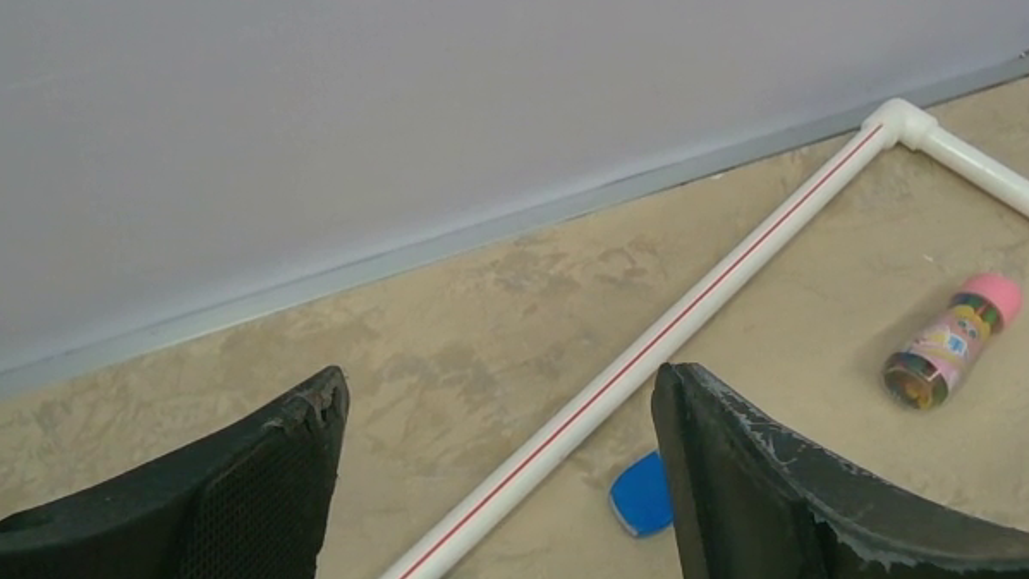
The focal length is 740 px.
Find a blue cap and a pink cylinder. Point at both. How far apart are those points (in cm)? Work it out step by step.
Blue cap: at (643, 493), depth ≈ 46.1 cm
Pink cylinder: at (949, 342), depth ≈ 50.5 cm
Difference across the image ≈ 23.4 cm
Depth difference = 50.5 − 46.1 = 4.4 cm
Distance = √(difference across the image² + depth difference²) = √(23.4² + 4.4²) = 23.8 cm
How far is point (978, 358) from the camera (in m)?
0.546
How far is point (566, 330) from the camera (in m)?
0.546
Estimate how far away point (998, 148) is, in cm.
67.0
